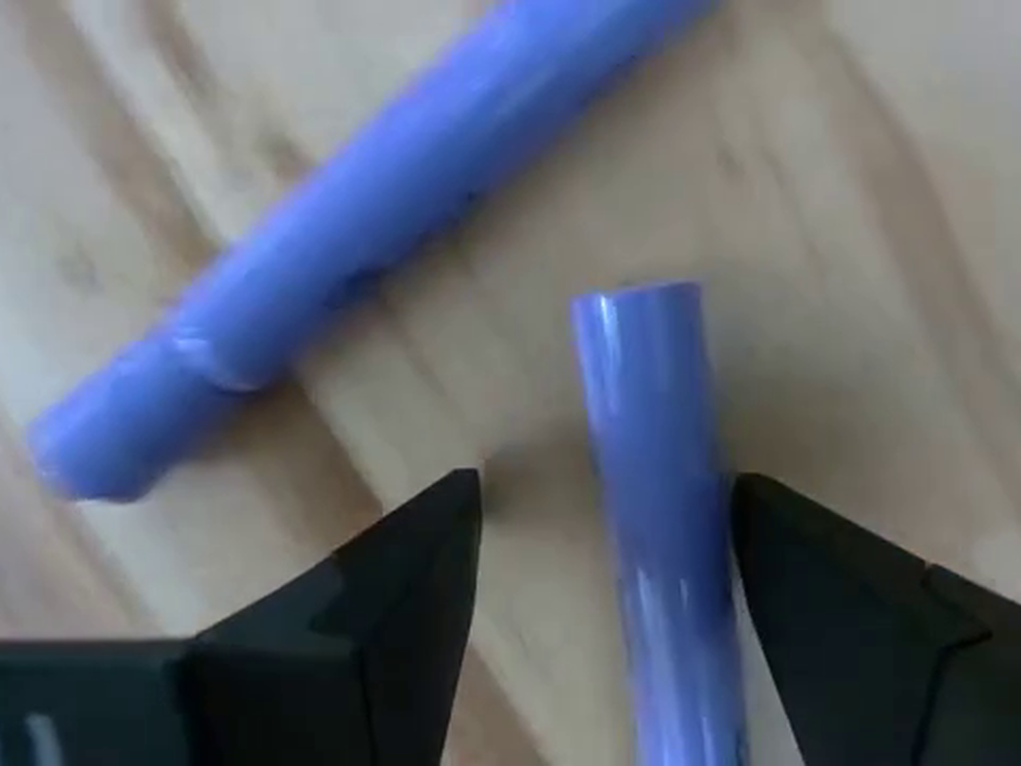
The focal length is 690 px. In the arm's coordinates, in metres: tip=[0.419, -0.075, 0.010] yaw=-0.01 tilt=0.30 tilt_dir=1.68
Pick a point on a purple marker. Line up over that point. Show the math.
Purple marker: pixel (658, 511)
Going straight down, the gripper lands at: (621, 508)
Offset right in the picture ≈ 0.004 m
Offset up in the picture ≈ 0.002 m
Picture right, in the arm's axes = (cos(yaw), sin(yaw)) = (cos(-0.01), sin(-0.01)) = (1.000, -0.010)
Picture up, in the arm's axes = (-sin(yaw), cos(yaw)) = (0.010, 1.000)
Move = offset right × picture right + offset up × picture up = 0.004 × (1.000, -0.010) + 0.002 × (0.010, 1.000) = (0.004, 0.002) m
Goal = tip + move = (0.419, -0.075) + (0.004, 0.002) = (0.423, -0.073) m
Length of the move = √(0.004² + 0.002²) = 0.004 m
Lined up already (within 0.02 m)? 0.004 < 0.02, so yes
